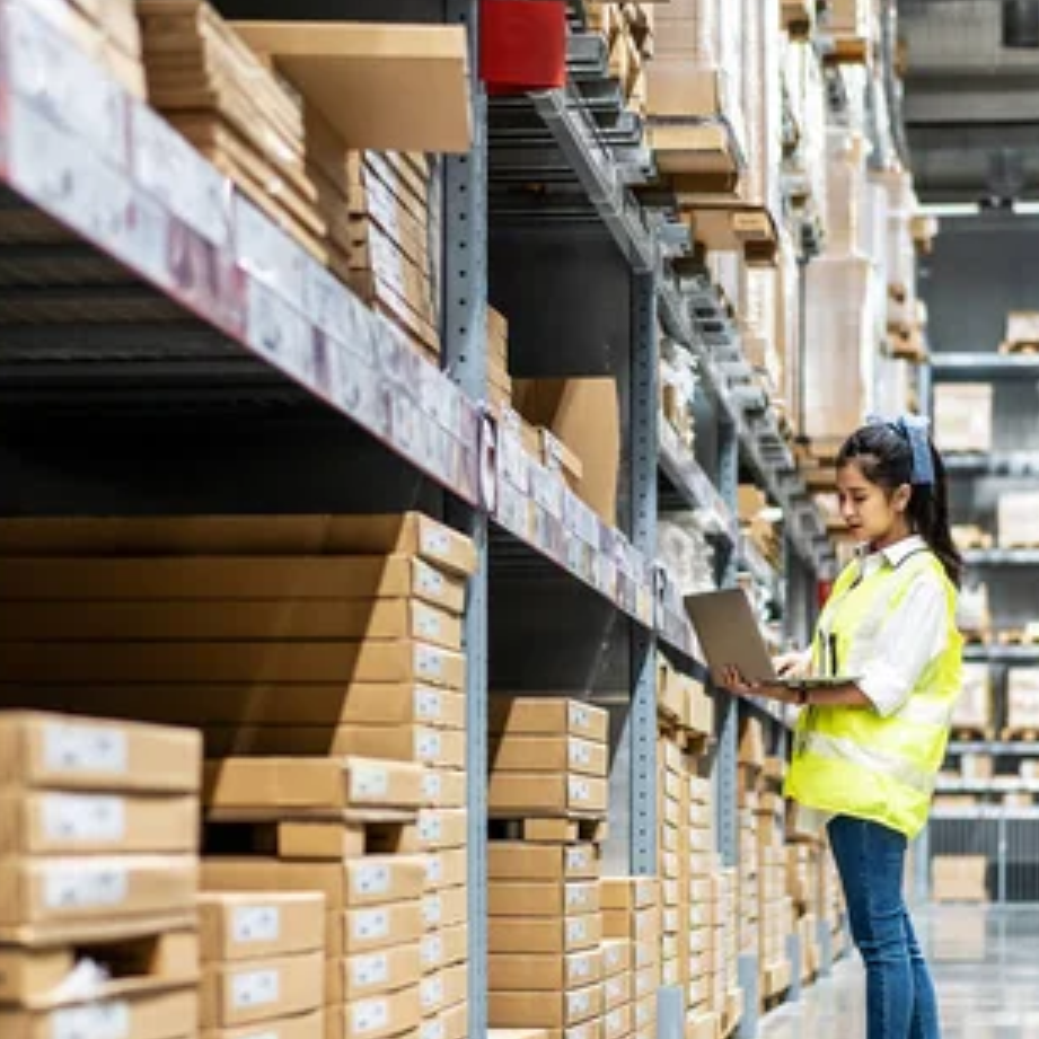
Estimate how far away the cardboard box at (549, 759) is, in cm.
628.9
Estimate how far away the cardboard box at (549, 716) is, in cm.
634.0
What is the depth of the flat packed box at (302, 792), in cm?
407.4
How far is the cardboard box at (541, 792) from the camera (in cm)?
625.8
